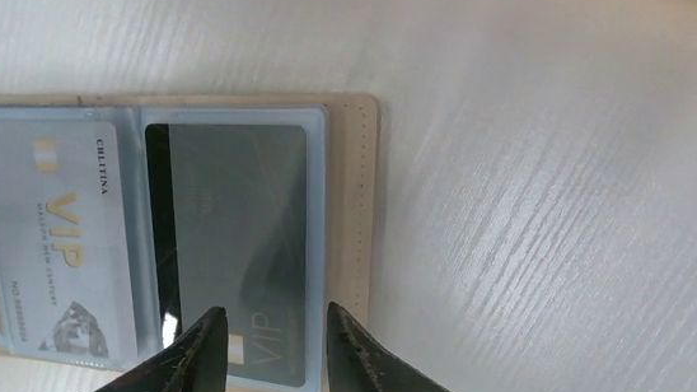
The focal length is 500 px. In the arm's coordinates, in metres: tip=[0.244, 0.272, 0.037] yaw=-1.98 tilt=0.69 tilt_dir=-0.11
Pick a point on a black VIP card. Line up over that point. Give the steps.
Black VIP card: pixel (230, 239)
Spot straight below the gripper: (290, 300)
Gap right in the image ≈ -0.019 m
Gap up in the image ≈ 0.019 m
Image right, in the arm's axes = (cos(yaw), sin(yaw)) = (cos(-1.98), sin(-1.98)) = (-0.398, -0.917)
Image up, in the arm's axes = (-sin(yaw), cos(yaw)) = (0.917, -0.398)
Move = gap right × image right + gap up × image up = -0.019 × (-0.398, -0.917) + 0.019 × (0.917, -0.398) = (0.025, 0.010) m
Target = tip + move = (0.244, 0.272) + (0.025, 0.010) = (0.269, 0.282) m
Distance to move = √(0.025² + 0.010²) = 0.027 m
Lined up to begin with (within 0.02 m)? 0.027 ≥ 0.02, so no
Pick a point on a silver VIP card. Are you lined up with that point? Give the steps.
Silver VIP card: pixel (56, 239)
Spot straight below the gripper: (290, 300)
Gap right in the image ≈ -0.089 m
Gap up in the image ≈ 0.015 m
Image right, in the arm's axes = (cos(yaw), sin(yaw)) = (cos(-1.98), sin(-1.98)) = (-0.398, -0.917)
Image up, in the arm's axes = (-sin(yaw), cos(yaw)) = (0.917, -0.398)
Move = gap right × image right + gap up × image up = -0.089 × (-0.398, -0.917) + 0.015 × (0.917, -0.398) = (0.049, 0.076) m
Target = tip + move = (0.244, 0.272) + (0.049, 0.076) = (0.293, 0.348) m
Distance to move = √(0.049² + 0.076²) = 0.090 m
Lined up (within 0.02 m)? 0.090 ≥ 0.02, so no
